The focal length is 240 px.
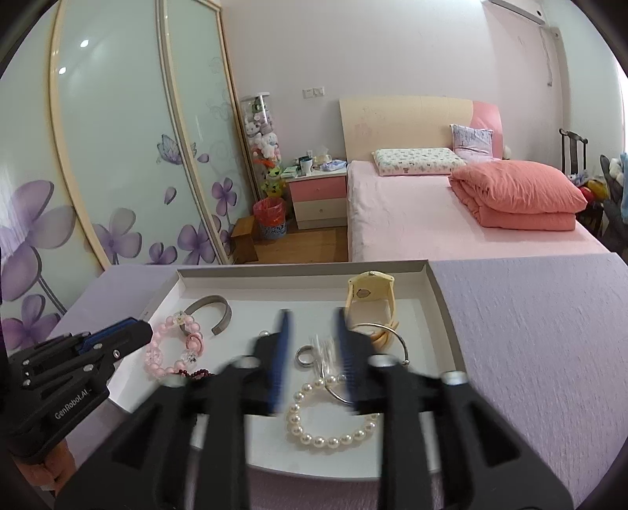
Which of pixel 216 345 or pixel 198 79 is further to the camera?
pixel 198 79

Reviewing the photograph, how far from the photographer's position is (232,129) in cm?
177.1

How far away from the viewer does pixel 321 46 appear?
1.44 meters

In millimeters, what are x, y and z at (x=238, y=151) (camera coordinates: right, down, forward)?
(-647, -900, 1902)

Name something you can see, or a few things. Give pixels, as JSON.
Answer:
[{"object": "ring", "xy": [305, 356]}]

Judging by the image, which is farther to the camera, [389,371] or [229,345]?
[229,345]

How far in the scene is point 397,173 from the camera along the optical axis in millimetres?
1495

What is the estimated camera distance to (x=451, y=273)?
0.874ft

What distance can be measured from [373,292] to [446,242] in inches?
29.63

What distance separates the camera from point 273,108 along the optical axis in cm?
179.7

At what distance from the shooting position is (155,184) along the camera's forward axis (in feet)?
3.36

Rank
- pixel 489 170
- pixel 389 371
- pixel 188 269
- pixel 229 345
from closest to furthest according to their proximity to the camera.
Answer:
pixel 389 371 < pixel 229 345 < pixel 188 269 < pixel 489 170

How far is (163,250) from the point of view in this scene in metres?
1.09

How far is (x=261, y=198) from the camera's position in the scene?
2.19 m

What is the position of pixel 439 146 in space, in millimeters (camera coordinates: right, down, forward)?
(1069, -918, 1698)

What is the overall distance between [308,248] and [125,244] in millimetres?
1226

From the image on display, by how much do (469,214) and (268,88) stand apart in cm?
182.1

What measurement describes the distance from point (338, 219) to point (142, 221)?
4.655ft
